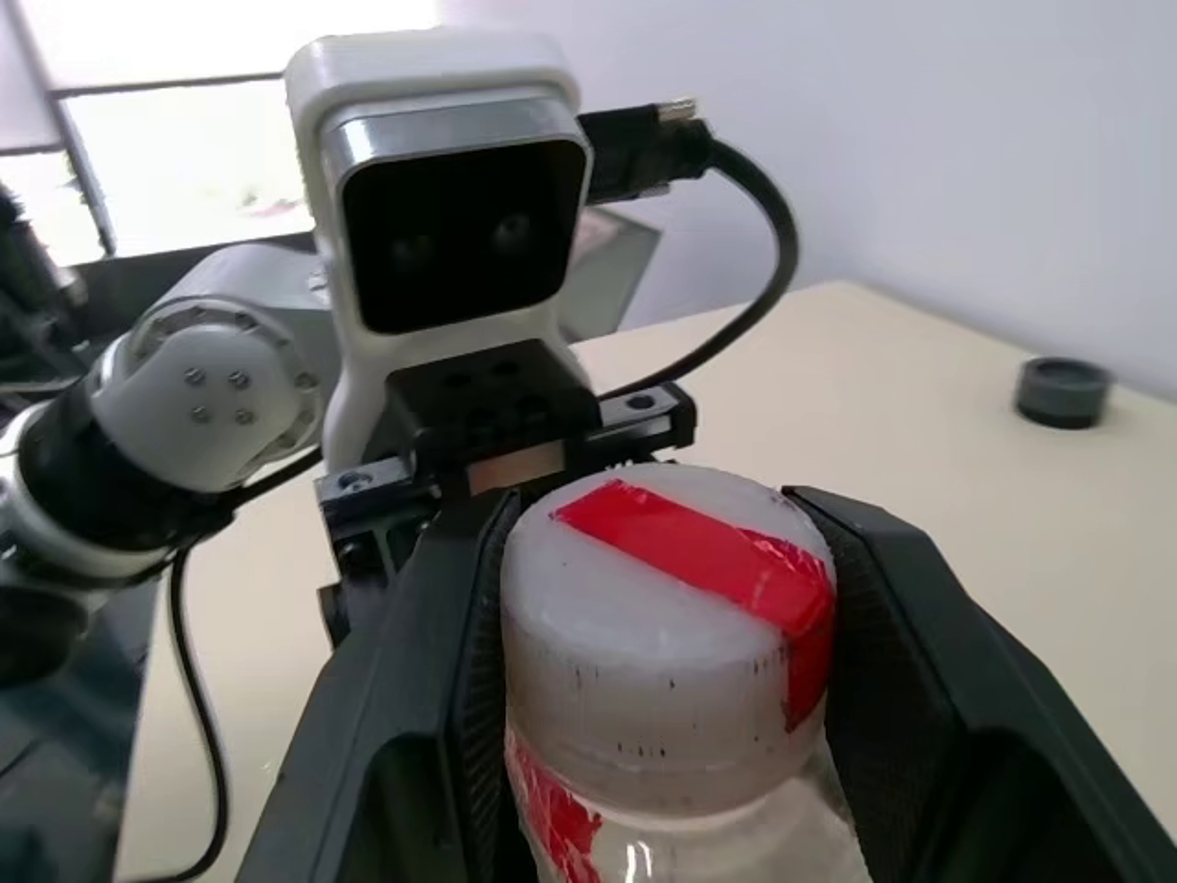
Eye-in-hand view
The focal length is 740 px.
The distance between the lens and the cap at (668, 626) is 7 cm.
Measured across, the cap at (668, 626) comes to 3 cm.
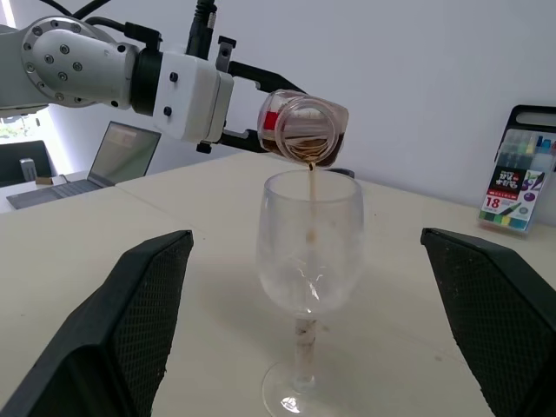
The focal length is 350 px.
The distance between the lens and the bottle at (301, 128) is 21 cm.
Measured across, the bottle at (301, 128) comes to 5 cm.
